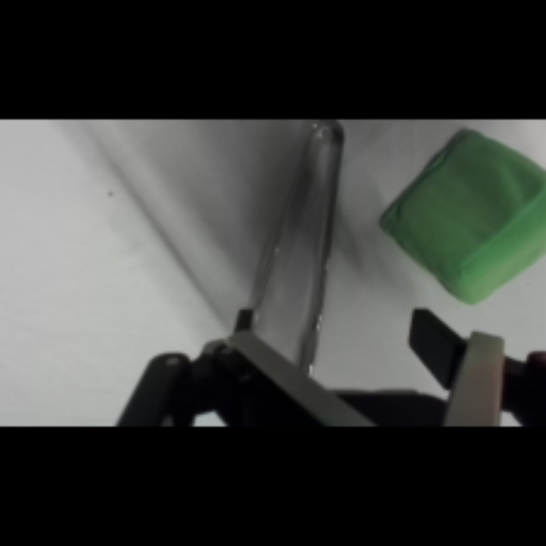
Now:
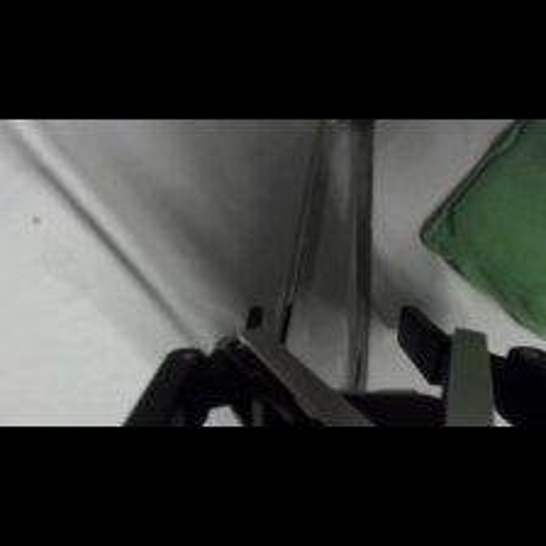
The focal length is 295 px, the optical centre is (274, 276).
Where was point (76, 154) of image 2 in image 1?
[144, 150]
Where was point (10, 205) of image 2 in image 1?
[93, 182]
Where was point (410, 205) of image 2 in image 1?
[372, 200]
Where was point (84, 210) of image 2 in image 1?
[144, 189]
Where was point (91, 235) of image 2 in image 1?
[147, 207]
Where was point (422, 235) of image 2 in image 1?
[381, 222]
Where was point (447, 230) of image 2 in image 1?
[396, 218]
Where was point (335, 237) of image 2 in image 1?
[319, 219]
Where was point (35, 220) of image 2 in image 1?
[109, 193]
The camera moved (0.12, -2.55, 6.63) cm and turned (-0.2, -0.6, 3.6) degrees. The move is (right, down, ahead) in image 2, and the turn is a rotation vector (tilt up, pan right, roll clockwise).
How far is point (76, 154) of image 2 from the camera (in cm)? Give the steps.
Match in image 1: (144, 150)
Lens distortion: small
Without the rotation = (144, 150) rotated by (0.2, 0.6, -3.6) degrees = (140, 158)
Parallax in x = 140 − 76 = 64 px
Pixels from centre = 140 − 274 = -134 px
Depth = (focal length × move right − pixels from centre × move ahead) / parallax = (295 × 0.12 − (-134) × 6.63) / 64 = (35.4 − (-888.42)) / 64 = 923.82 / 64 = 14.4 cm
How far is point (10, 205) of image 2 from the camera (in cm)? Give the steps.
Match in image 1: (93, 182)
Lens distortion: small
Without the rotation = (93, 182) rotated by (0.2, 0.6, -3.6) degrees = (92, 193)
Parallax in x = 92 − 10 = 82 px
Pixels from centre = 92 − 274 = -182 px
Depth = (focal length × move right − pixels from centre × move ahead) / parallax = (295 × 0.12 − (-182) × 6.63) / 82 = (35.4 − (-1206.66)) / 82 = 1242.06 / 82 = 15.1 cm
